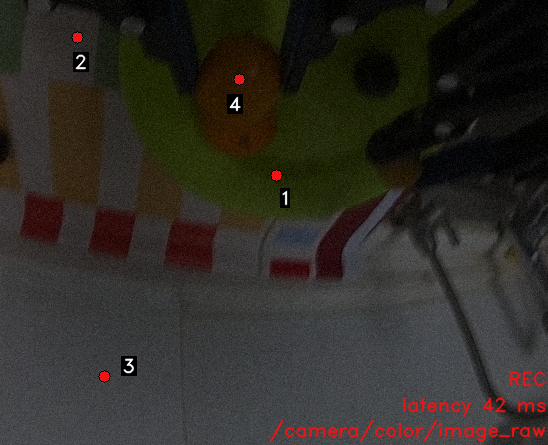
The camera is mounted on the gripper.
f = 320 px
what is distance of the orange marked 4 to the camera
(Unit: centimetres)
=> 9.3 centimetres
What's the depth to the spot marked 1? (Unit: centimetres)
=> 21.7 centimetres
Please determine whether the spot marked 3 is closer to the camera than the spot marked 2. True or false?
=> false
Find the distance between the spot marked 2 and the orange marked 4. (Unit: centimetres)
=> 11.2 centimetres
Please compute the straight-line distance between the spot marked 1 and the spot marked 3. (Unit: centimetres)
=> 20.1 centimetres
